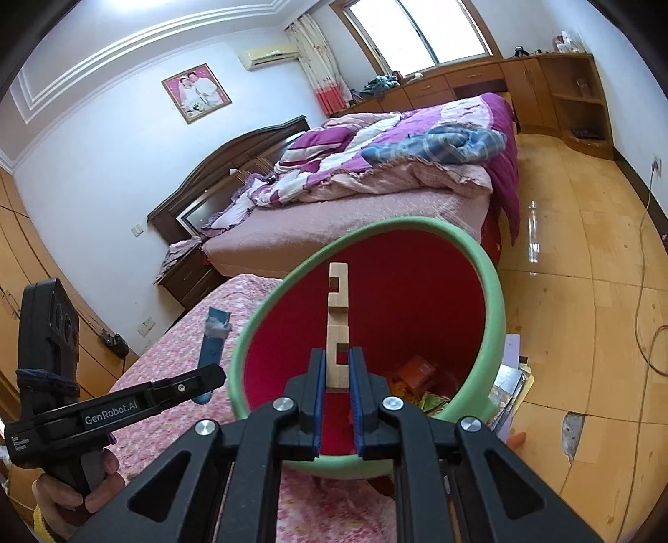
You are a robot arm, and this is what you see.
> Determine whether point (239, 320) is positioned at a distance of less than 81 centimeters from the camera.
yes
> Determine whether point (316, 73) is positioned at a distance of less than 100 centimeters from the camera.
no
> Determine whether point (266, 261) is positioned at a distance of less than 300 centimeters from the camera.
yes
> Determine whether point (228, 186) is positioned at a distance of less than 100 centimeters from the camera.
no
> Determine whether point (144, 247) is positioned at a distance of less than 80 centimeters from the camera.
no
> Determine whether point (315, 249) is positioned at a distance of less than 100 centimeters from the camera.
yes
